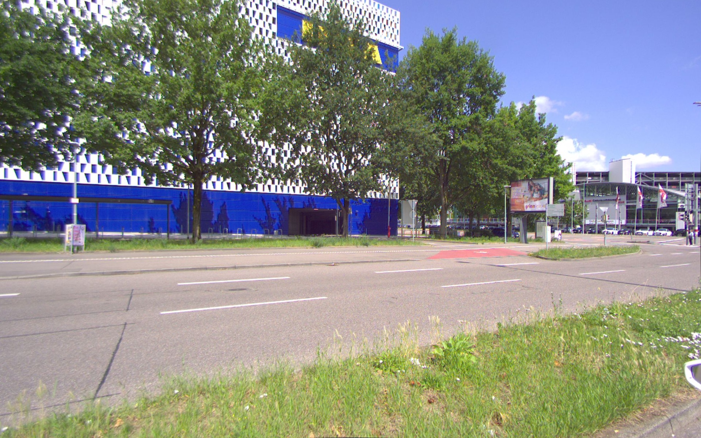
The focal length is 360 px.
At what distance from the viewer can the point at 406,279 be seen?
9740mm

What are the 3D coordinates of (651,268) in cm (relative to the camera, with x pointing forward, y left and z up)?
(1300, -1080, -163)

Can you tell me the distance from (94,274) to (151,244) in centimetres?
728

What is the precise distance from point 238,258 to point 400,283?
806cm

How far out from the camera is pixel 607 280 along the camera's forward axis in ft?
31.9

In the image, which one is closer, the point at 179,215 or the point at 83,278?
the point at 83,278

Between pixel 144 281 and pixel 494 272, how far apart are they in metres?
9.98

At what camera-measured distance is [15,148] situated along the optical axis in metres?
18.0

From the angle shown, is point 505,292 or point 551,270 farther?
point 551,270

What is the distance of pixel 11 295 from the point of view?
6.96m

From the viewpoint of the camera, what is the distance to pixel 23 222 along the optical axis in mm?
27722

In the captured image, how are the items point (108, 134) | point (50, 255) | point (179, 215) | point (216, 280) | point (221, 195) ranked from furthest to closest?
1. point (221, 195)
2. point (179, 215)
3. point (108, 134)
4. point (50, 255)
5. point (216, 280)

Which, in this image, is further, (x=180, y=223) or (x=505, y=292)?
(x=180, y=223)

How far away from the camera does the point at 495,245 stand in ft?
83.4

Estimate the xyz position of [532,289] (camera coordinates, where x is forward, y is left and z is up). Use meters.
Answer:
(8.08, -4.03, -1.48)

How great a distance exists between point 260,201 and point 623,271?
32.5m

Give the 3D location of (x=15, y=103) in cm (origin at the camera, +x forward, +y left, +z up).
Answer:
(1558, 1463, 493)

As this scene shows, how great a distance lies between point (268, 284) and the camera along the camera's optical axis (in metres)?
8.68

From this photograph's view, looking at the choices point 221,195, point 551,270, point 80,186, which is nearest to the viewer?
point 551,270

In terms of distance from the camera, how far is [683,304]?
5617 millimetres

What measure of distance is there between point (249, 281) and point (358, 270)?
4.03 meters

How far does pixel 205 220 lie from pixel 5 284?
27.2 m

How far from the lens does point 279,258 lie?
48.5 feet
